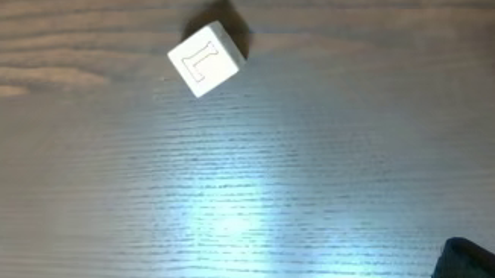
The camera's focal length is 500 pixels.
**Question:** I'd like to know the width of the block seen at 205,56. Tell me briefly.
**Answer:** 3.5 centimetres

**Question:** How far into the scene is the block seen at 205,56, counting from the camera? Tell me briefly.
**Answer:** Estimated at 27.0 centimetres.

